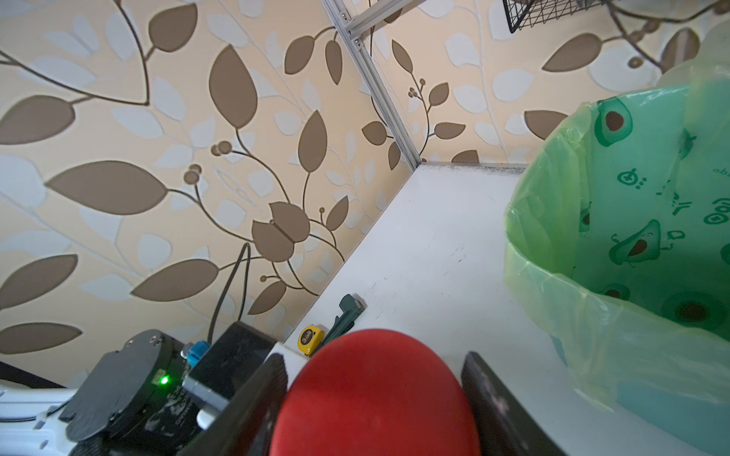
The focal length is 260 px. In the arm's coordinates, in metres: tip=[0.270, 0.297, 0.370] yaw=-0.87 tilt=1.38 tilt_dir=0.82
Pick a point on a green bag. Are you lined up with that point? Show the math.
Green bag: pixel (617, 219)
Going straight down, the gripper lands at: (372, 368)
Offset right in the picture ≈ 0.202 m
Offset up in the picture ≈ 0.205 m
Picture right, in the arm's axes = (cos(yaw), sin(yaw)) = (cos(-0.87), sin(-0.87)) = (0.645, -0.764)
Picture up, in the arm's axes = (-sin(yaw), cos(yaw)) = (0.764, 0.645)
Move = offset right · picture right + offset up · picture up = 0.202 · (0.645, -0.764) + 0.205 · (0.764, 0.645) = (0.287, -0.022) m
Goal = tip + move = (0.270, 0.297) + (0.287, -0.022) = (0.557, 0.275) m
Distance to move = √(0.287² + (-0.022)²) = 0.288 m
Lined up (within 0.02 m)? 0.288 ≥ 0.02, so no
